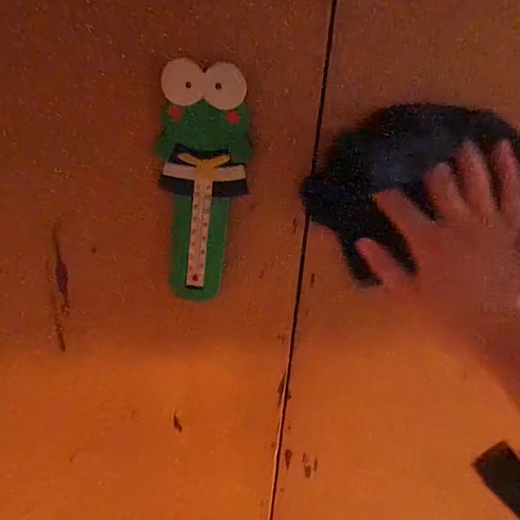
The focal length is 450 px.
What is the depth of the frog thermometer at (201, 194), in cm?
33.6
